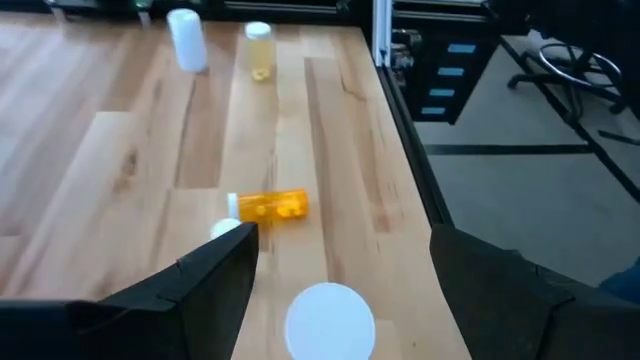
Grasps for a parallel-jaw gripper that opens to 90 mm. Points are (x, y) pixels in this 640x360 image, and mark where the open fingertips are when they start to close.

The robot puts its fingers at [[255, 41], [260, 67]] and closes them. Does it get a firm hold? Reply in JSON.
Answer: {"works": true}

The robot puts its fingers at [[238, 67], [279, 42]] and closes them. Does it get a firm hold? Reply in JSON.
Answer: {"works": true}

